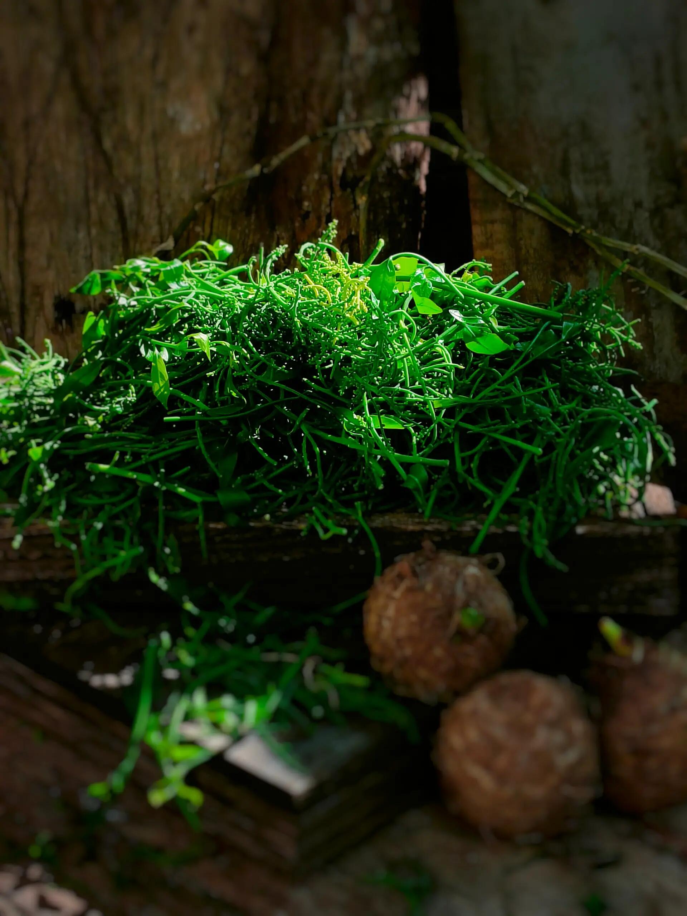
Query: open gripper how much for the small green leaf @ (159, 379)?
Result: 0.013 meters.
